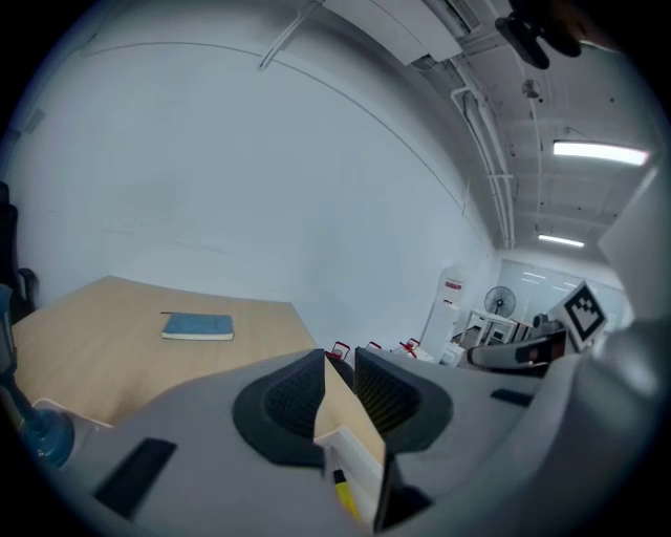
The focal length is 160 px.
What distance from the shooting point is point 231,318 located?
1.640 ft

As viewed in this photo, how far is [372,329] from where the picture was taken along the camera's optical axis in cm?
124.9

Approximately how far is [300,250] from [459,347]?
246.6 cm

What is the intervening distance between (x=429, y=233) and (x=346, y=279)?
104.1cm

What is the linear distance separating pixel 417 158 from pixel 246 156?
138.0 centimetres

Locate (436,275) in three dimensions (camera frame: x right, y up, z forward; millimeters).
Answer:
(1164, -73, 1664)

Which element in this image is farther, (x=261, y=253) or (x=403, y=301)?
(x=403, y=301)

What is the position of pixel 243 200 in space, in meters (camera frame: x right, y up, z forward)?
(-0.429, 0.315, 0.632)

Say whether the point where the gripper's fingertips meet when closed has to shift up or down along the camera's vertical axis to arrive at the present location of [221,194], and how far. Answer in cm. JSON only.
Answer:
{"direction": "up", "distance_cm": 38.8}

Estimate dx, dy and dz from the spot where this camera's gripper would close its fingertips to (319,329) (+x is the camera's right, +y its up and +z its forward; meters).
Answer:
(-0.122, -0.339, 0.866)

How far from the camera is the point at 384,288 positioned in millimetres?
1214

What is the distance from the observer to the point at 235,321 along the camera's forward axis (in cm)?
50.4

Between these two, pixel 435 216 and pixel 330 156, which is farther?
pixel 435 216

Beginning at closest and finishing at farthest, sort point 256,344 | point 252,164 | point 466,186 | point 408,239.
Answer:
1. point 256,344
2. point 252,164
3. point 408,239
4. point 466,186

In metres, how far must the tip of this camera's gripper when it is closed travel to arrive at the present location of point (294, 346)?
0.44

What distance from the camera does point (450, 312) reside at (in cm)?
160.5

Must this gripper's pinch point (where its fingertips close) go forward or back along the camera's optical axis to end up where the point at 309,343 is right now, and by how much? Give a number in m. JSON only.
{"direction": "forward", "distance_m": 0.411}

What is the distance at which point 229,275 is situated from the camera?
661mm

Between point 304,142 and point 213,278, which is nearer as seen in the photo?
point 213,278

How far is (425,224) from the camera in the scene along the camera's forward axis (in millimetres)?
1359

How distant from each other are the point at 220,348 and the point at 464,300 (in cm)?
346.8

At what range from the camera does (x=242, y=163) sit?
1.931 ft

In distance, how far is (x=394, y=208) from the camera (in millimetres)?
1115

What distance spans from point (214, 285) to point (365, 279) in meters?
0.90

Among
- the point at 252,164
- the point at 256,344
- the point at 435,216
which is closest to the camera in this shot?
the point at 256,344

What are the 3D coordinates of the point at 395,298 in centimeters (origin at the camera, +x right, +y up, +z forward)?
(51.4, -25.6, 131.9)

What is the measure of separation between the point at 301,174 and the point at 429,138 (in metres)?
1.52
